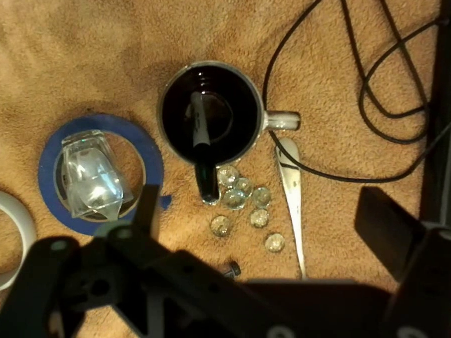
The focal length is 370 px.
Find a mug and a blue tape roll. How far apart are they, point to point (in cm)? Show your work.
Mug: at (215, 119), depth ≈ 32.9 cm
Blue tape roll: at (110, 124), depth ≈ 31.3 cm
Gap in the image plane ≈ 9.1 cm
Depth gap = 32.9 − 31.3 = 1.6 cm
Straight-line distance = √(gap in the image plane² + depth gap²) = √(9.1² + 1.6²) = 9.2 cm
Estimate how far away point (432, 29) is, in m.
0.317
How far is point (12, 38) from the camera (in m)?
0.335
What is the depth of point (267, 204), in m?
0.333
